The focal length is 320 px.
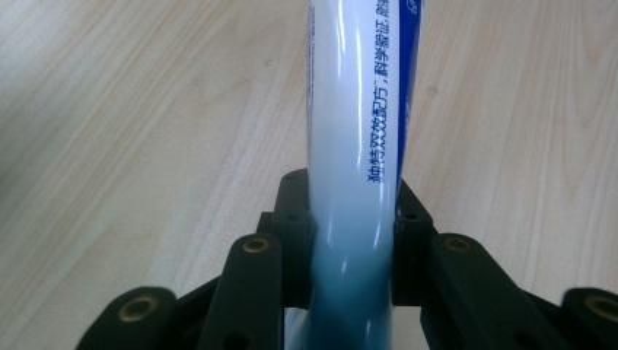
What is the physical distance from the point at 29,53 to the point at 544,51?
0.268 meters

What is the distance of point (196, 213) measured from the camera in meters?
0.135

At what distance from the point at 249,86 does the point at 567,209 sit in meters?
0.168

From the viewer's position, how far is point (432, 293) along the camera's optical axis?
0.241ft

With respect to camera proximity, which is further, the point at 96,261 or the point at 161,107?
the point at 161,107

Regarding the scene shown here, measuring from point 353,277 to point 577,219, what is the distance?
0.466ft

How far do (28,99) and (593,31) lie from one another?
0.305 meters

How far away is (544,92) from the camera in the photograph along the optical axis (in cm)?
17.3

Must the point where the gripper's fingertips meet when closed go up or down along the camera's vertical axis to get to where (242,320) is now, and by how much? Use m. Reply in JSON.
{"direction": "down", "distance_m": 0.016}

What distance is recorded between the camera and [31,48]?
147 millimetres

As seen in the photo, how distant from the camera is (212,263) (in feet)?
0.430

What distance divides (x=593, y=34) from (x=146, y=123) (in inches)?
10.06

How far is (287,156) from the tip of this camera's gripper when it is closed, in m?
0.042

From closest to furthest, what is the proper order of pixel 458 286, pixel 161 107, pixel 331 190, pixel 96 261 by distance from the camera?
pixel 458 286
pixel 331 190
pixel 96 261
pixel 161 107

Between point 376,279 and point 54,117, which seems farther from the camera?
point 54,117

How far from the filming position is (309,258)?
80 millimetres

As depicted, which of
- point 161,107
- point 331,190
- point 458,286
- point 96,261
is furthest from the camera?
point 161,107

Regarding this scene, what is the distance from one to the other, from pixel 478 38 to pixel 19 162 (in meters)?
0.235

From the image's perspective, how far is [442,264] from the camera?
0.218ft

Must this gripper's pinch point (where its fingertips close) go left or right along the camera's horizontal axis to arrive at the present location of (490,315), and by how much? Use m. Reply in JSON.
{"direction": "right", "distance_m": 0.021}

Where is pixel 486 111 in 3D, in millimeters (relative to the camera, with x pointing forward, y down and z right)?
(165, -33, 93)

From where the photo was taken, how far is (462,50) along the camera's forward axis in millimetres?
175

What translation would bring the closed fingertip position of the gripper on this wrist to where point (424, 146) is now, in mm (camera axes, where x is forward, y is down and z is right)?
(42, -22, 47)

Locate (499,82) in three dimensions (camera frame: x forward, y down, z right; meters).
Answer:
(0.171, -0.051, 0.104)

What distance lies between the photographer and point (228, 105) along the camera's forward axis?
0.150 meters

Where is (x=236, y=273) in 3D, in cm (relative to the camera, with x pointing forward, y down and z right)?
(6.3, 1.9, -1.4)
